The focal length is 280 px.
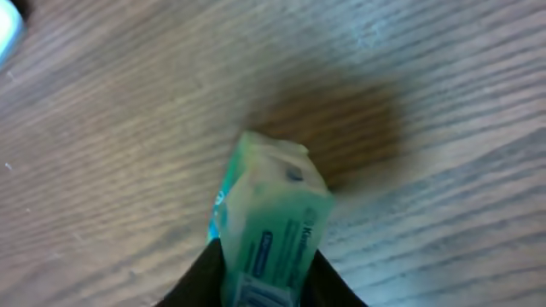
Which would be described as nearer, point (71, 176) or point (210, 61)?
point (210, 61)

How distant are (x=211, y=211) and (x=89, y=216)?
0.072 metres

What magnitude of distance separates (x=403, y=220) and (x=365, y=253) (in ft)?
0.069

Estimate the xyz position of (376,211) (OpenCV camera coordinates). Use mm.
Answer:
(43, 24, 111)

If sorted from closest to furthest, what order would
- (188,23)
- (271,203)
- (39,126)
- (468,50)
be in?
(271,203) < (468,50) < (188,23) < (39,126)

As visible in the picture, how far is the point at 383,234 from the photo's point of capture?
11.3 centimetres

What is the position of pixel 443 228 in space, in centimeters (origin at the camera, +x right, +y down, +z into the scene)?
(6.7, 3.0, 10.7)

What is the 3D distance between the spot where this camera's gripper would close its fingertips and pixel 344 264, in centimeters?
4.2

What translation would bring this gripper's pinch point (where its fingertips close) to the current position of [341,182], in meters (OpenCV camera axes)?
(0.029, -0.022, 0.017)

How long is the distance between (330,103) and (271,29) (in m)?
0.037

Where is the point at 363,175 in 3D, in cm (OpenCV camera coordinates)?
(3.7, 0.9, 11.0)

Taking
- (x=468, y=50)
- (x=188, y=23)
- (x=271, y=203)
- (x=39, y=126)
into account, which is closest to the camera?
(x=271, y=203)

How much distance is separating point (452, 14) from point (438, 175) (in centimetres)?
5.6

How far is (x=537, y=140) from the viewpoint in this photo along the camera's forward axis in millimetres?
94

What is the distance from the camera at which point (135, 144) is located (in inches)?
5.17

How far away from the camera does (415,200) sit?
0.107 meters

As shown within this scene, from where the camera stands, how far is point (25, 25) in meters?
0.132

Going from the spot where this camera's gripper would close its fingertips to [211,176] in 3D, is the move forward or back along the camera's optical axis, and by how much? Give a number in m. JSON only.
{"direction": "forward", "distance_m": 0.030}

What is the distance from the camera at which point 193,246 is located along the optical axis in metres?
0.135

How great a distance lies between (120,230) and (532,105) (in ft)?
0.601

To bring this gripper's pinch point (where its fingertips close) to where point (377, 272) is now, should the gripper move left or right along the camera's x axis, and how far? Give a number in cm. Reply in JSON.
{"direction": "right", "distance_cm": 4.5}

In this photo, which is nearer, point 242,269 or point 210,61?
point 242,269

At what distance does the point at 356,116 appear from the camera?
0.347 feet

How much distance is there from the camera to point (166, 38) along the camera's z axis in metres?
0.117

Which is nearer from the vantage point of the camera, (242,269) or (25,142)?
(242,269)

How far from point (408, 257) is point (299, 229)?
0.229ft

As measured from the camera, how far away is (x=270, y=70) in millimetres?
110
